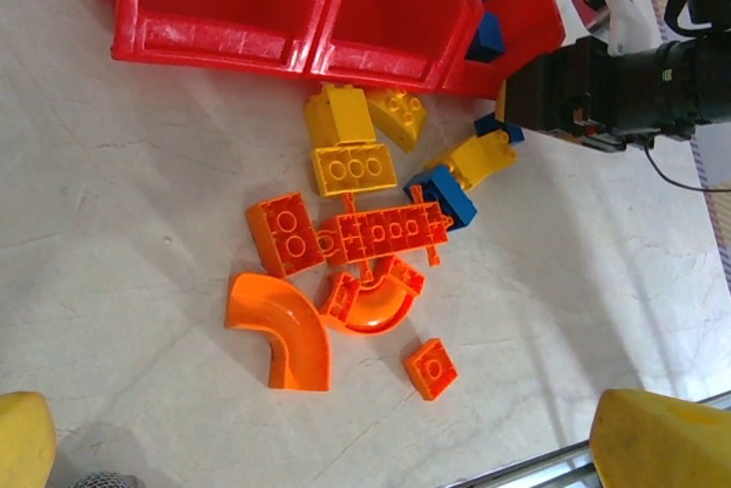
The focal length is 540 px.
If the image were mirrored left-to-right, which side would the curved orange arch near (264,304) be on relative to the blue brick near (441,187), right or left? right
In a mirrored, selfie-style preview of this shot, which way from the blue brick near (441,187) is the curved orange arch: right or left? right
